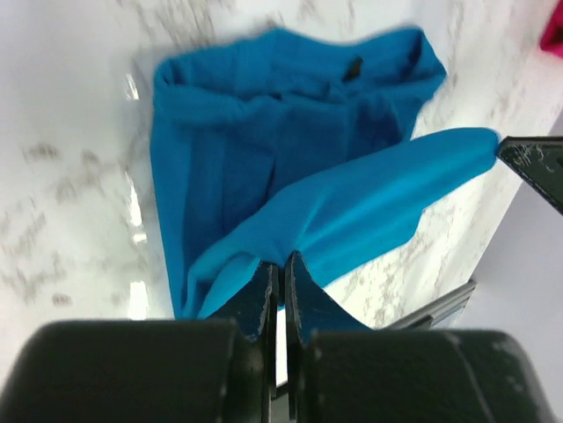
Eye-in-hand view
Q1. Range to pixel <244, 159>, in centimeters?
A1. About 22.5 cm.

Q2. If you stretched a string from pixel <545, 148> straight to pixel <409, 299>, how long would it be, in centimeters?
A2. Roughly 39.2 cm in a straight line.

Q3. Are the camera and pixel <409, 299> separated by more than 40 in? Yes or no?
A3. no

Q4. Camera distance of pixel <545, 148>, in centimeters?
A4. Roughly 23.8 cm from the viewpoint.

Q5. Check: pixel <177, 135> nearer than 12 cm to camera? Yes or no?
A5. no

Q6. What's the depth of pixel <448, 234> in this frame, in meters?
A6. It's about 0.547 m away.

